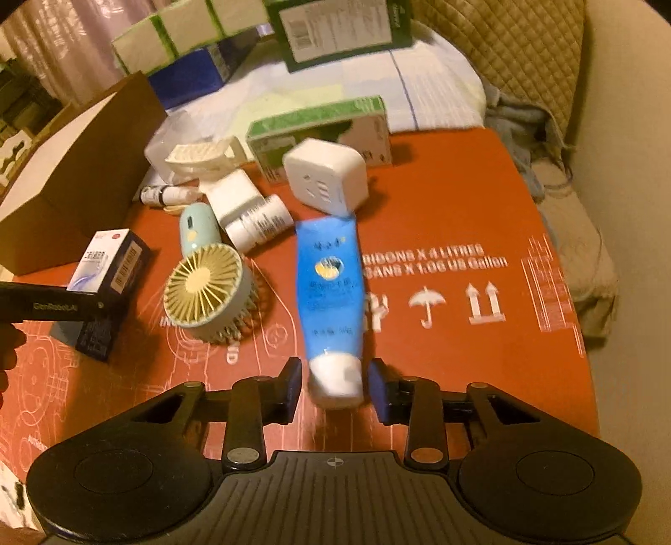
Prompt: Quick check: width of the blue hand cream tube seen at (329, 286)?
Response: Approximately 3.7 cm

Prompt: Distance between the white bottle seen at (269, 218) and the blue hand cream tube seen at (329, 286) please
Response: Approximately 7.3 cm

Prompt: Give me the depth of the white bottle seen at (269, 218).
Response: Approximately 22.3 cm

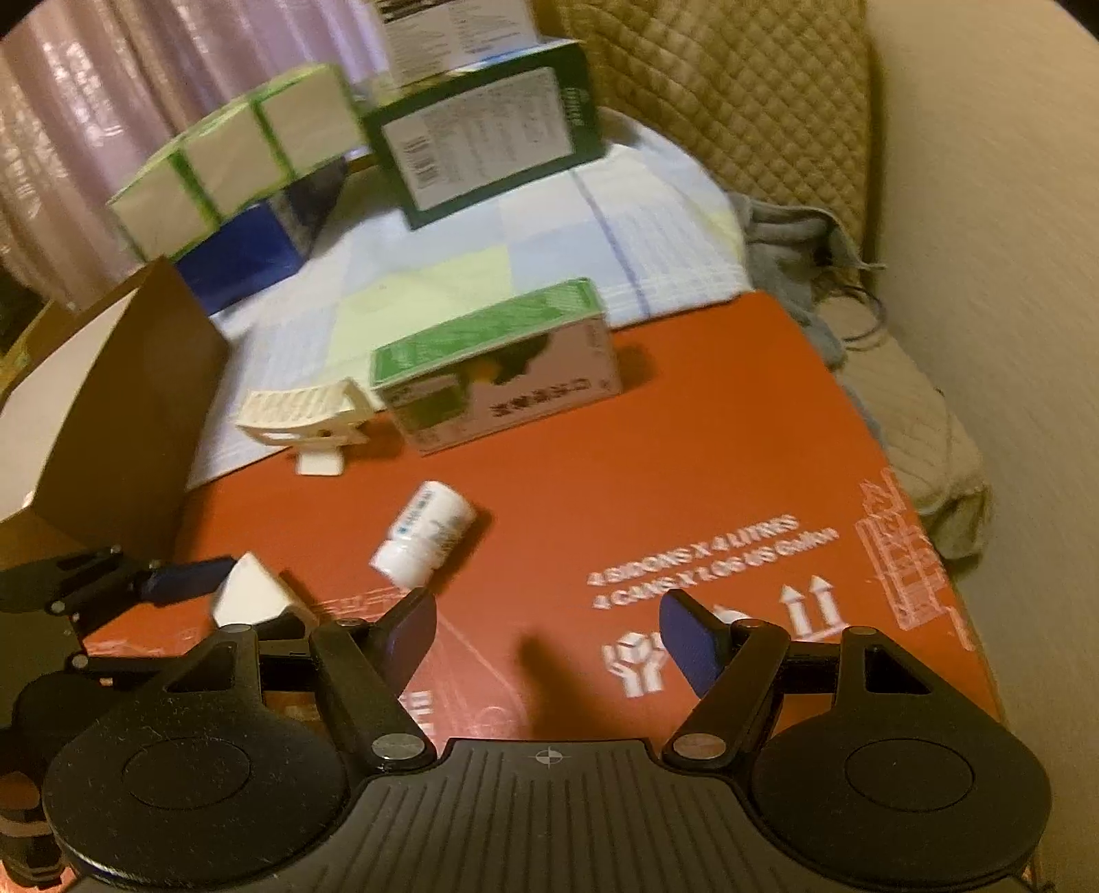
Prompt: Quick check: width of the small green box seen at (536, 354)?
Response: Approximately 6.3 cm

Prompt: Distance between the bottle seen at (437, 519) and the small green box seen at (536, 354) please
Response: Approximately 8.8 cm

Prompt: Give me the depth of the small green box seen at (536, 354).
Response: Approximately 23.6 cm

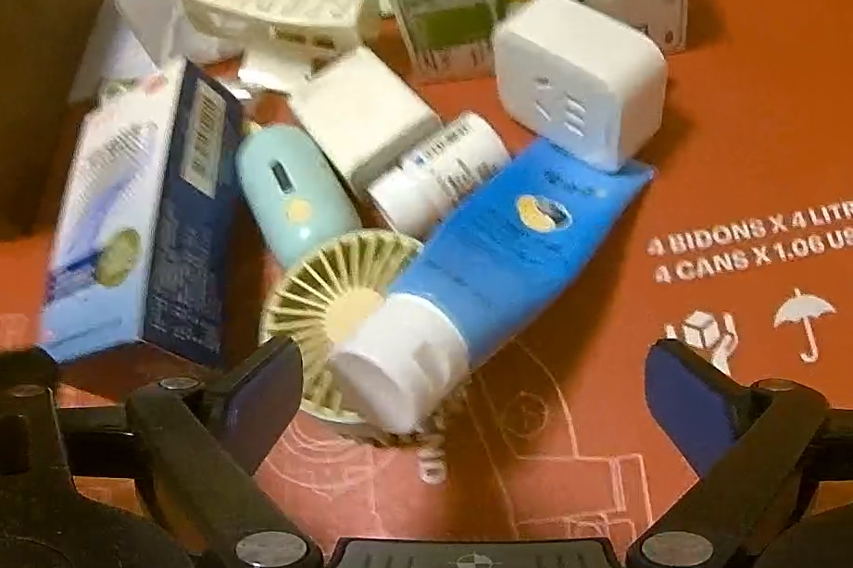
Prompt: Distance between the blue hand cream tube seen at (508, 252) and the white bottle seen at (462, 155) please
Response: Approximately 4.5 cm

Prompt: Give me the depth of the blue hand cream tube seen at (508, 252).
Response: Approximately 20.9 cm

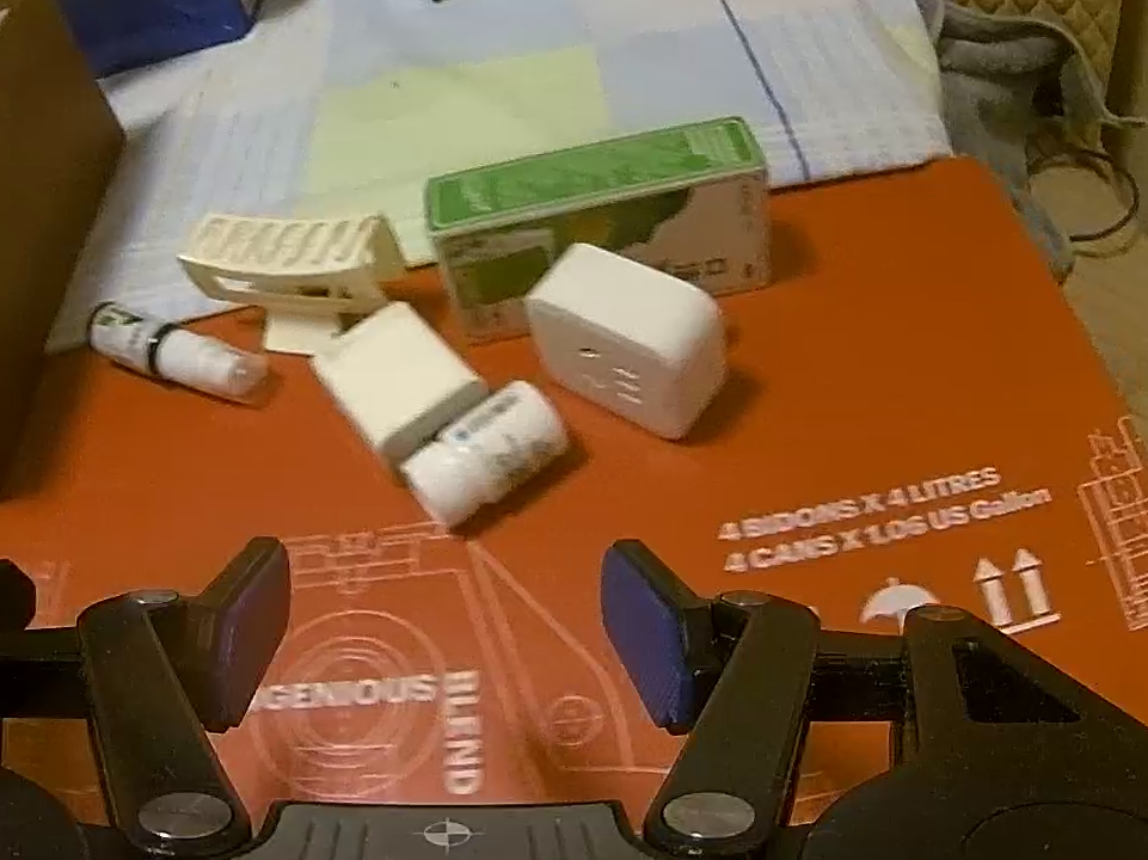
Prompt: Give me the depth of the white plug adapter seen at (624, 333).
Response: Approximately 25.6 cm

